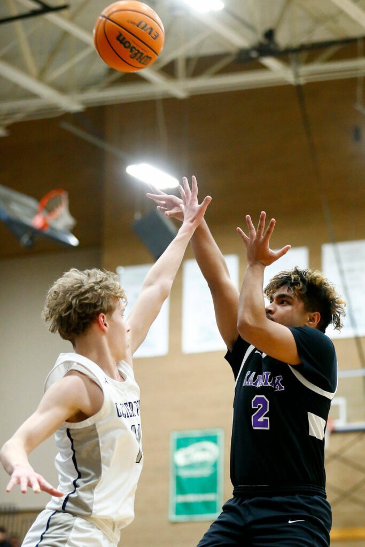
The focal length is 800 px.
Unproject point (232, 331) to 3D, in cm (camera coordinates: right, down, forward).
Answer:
(25, 29, 405)

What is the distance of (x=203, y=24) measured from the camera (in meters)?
13.8

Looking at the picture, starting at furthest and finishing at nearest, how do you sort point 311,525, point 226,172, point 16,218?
point 226,172 → point 16,218 → point 311,525

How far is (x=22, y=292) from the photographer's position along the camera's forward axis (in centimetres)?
1762

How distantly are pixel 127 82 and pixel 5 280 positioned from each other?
204 inches

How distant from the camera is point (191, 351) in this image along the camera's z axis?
50.5 ft

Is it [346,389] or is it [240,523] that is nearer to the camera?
[240,523]

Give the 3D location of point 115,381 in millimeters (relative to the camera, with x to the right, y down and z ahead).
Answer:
(-290, 469, 3482)

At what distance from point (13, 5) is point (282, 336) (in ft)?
35.5

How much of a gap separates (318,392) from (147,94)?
12913 mm

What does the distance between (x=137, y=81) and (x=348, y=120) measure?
4.51 meters

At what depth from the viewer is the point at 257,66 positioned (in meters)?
15.8

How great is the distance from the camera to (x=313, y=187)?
15180 millimetres

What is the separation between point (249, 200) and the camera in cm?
1580

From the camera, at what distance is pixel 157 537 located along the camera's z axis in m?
14.6

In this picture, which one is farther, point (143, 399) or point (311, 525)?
point (143, 399)

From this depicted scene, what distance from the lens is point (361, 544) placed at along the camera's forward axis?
42.2 feet

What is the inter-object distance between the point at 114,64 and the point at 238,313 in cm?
301

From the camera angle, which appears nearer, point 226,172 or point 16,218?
point 16,218

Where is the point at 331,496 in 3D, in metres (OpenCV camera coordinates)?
(2.47, 3.71, 13.34)

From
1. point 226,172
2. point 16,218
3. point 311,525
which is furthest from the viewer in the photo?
point 226,172

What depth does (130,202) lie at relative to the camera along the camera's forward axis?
56.1 feet

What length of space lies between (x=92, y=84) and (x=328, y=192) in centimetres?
551
